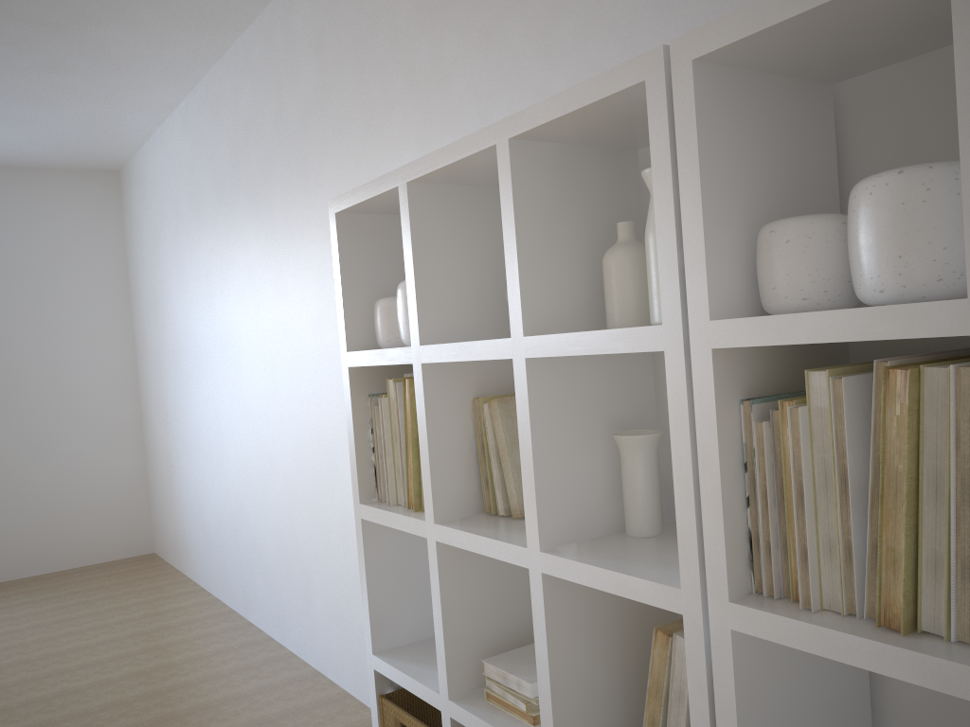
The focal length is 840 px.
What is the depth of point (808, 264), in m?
1.14
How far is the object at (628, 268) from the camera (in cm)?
159.5
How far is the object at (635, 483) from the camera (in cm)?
165.5
